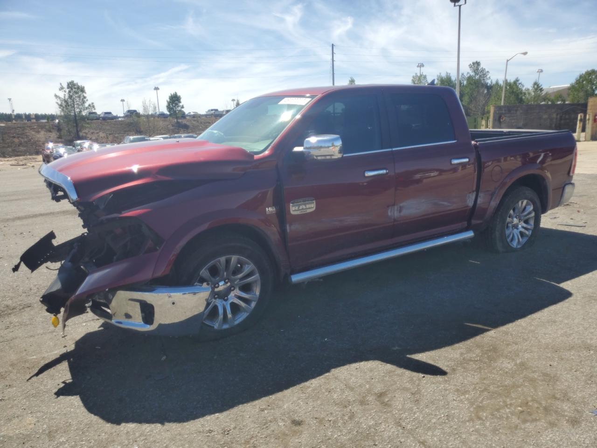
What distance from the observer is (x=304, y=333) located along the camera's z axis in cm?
381

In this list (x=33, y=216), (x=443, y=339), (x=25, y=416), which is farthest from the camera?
(x=33, y=216)

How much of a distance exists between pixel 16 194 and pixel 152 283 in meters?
12.0

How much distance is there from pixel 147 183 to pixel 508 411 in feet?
9.12

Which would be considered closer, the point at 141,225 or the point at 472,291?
the point at 141,225

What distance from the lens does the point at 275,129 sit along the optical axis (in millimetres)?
4145

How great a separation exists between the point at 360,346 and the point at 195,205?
1.67 m

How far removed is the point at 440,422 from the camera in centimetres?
268

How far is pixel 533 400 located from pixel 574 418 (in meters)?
0.24

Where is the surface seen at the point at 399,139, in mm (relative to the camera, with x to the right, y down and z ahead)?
(1014, -841, 4586)

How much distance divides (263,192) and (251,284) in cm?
76

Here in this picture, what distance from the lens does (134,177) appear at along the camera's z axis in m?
3.24

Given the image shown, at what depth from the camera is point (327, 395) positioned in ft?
9.74

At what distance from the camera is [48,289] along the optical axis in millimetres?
3434

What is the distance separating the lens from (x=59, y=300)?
3.35 m

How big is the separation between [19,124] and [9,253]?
65271 millimetres

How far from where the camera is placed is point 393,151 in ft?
14.7

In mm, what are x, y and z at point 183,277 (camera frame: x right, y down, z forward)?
(-848, 397, 3385)

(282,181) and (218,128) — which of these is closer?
(282,181)

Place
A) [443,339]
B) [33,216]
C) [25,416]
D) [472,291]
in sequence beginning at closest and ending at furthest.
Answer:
1. [25,416]
2. [443,339]
3. [472,291]
4. [33,216]

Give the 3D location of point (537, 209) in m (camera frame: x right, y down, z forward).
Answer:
(3.04, -0.19, 5.83)

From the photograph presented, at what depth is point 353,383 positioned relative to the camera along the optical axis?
10.1 ft

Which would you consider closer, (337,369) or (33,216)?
(337,369)
